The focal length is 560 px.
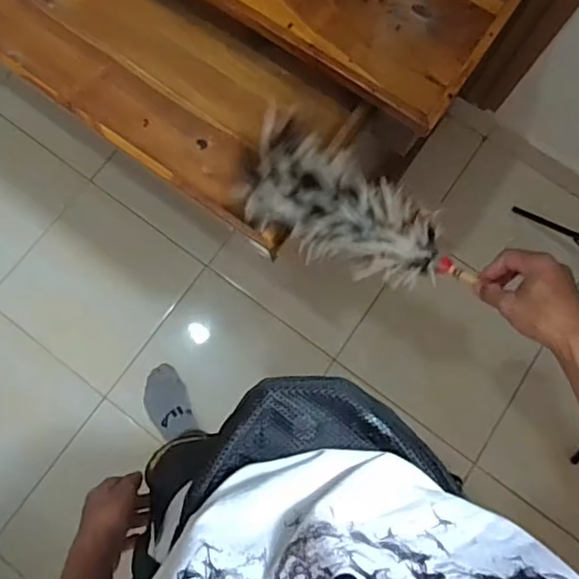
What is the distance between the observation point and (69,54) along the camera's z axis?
2.992 feet

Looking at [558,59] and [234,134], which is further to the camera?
[558,59]

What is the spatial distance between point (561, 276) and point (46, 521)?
1.274m

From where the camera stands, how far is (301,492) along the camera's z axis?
41.3cm

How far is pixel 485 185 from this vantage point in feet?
5.098

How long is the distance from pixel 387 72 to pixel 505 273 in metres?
0.334

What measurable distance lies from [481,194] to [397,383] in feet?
1.904

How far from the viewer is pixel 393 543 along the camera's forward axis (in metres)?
0.368

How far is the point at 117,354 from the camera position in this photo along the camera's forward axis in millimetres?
1558

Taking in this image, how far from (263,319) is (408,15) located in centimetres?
89.2

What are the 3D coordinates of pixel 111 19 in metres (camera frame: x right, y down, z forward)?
(-0.315, -0.476, 0.921)

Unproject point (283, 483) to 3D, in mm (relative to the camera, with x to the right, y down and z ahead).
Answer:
(-5, 135, 421)

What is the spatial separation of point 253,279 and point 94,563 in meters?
0.979

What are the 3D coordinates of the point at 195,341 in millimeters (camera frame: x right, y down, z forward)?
(-242, 125, 1454)

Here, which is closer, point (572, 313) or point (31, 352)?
point (572, 313)

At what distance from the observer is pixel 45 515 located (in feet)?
4.473

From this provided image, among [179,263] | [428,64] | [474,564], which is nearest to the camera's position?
[474,564]

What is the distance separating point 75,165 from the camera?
1501 millimetres

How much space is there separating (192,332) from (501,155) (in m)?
0.960

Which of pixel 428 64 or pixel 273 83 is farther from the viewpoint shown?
pixel 273 83

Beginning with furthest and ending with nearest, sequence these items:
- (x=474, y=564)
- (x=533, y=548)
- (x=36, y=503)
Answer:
1. (x=36, y=503)
2. (x=533, y=548)
3. (x=474, y=564)

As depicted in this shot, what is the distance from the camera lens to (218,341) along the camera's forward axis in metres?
1.463

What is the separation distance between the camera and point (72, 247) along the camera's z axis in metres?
1.508
